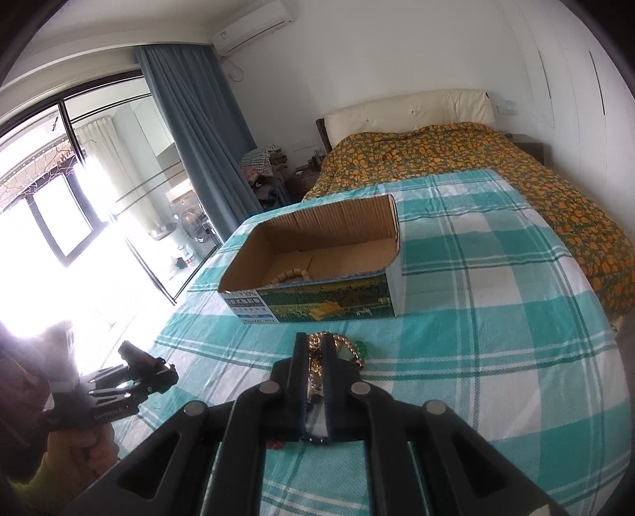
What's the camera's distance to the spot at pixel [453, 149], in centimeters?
about 149.6 cm

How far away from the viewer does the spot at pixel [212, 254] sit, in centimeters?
about 218.0 cm

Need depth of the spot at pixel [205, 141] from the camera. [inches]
about 62.8 in

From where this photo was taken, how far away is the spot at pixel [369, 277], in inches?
about 11.0 in

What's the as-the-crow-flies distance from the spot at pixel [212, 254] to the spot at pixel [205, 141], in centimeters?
about 105.1 cm

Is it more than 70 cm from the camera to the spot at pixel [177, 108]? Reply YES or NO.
YES

